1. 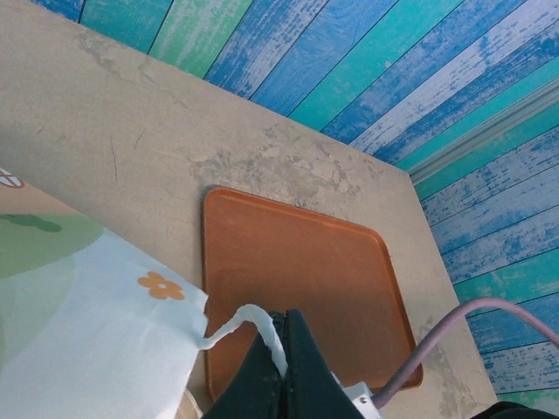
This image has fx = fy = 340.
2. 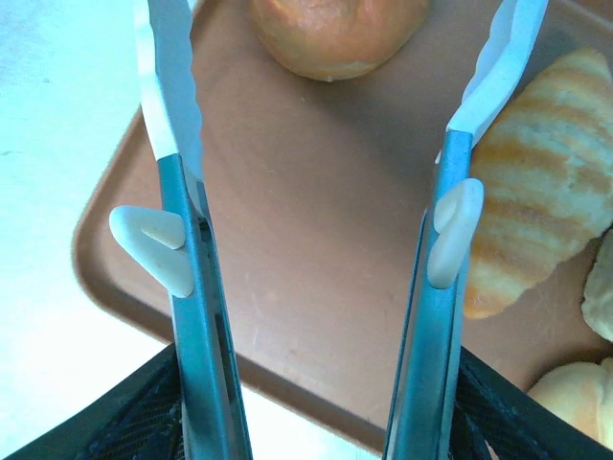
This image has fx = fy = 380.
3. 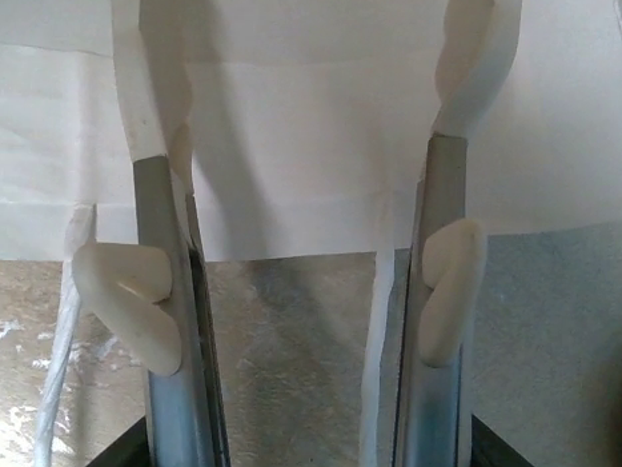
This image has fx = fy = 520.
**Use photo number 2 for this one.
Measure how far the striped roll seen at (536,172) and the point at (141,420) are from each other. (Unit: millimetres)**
169 millimeters

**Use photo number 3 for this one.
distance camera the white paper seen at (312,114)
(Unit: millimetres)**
149 millimeters

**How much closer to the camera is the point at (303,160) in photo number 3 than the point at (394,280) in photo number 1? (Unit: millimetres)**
466 millimeters

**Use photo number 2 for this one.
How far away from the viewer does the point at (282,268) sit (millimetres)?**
200 millimeters

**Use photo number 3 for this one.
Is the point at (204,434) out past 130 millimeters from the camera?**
no

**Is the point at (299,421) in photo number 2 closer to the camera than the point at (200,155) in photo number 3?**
no

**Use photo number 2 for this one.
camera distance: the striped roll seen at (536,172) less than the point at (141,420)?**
no

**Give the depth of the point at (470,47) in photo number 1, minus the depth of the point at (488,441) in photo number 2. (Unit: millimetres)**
561 millimeters

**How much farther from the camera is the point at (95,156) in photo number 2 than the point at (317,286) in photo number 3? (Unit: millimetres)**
55 millimeters

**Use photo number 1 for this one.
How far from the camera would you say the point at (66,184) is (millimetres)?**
339 millimeters

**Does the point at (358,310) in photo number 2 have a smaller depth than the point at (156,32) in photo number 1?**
yes

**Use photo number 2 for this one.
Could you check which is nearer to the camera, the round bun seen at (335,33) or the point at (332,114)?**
the round bun seen at (335,33)

